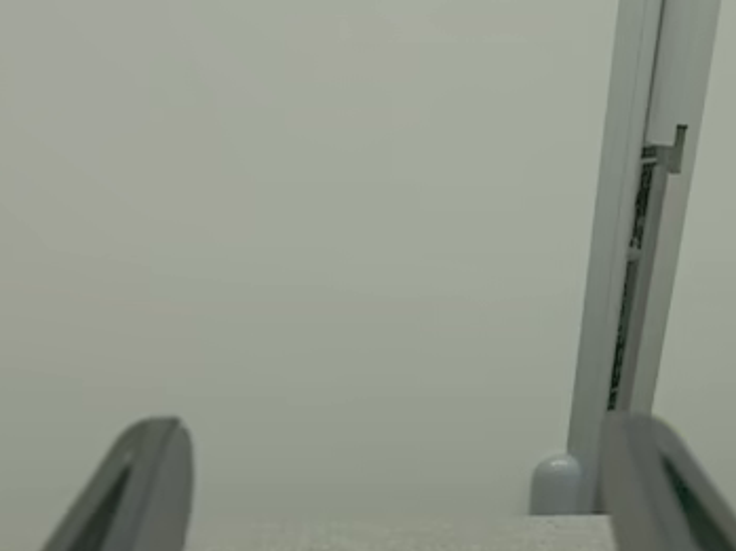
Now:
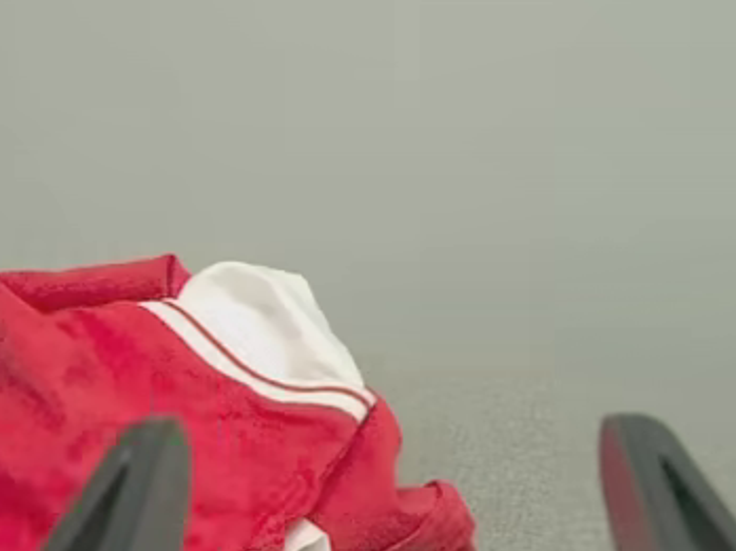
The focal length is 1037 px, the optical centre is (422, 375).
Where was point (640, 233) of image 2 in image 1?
[149, 330]
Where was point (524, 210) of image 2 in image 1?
[18, 320]
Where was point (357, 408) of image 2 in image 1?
out of view
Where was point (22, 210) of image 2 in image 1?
out of view
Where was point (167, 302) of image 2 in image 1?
out of view
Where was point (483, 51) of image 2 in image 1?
out of view
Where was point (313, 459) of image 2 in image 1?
out of view
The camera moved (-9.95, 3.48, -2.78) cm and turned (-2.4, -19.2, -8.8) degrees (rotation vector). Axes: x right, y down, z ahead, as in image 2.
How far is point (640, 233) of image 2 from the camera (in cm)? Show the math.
Same point in image 1: (149, 330)
Lens distortion: small
With the camera's turn undone = (149, 330) rotated by (2.4, 19.2, 8.8) degrees = (514, 274)
Disparity in x = 514 − 640 = -126 px
Pixels from centre = 514 − 422 = 92 px
Depth = (focal length × move right − pixels from centre × move ahead) / disparity = (1037 × (-9.95) − 92 × (-2.78)) / (-126) = (-10318.15 − (-255.76)) / (-126) = -10062.39 / (-126) = 79.9 cm
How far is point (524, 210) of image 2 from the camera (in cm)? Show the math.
Same point in image 1: (18, 320)
Lens distortion: small
With the camera's turn undone = (18, 320) rotated by (2.4, 19.2, 8.8) degrees = (398, 250)
Disparity in x = 398 − 524 = -126 px
Pixels from centre = 398 − 422 = -24 px
Depth = (focal length × move right − pixels from centre × move ahead) / disparity = (1037 × (-9.95) − (-24) × (-2.78)) / (-126) = (-10318.15 − 66.72) / (-126) = -10384.87 / (-126) = 82.4 cm
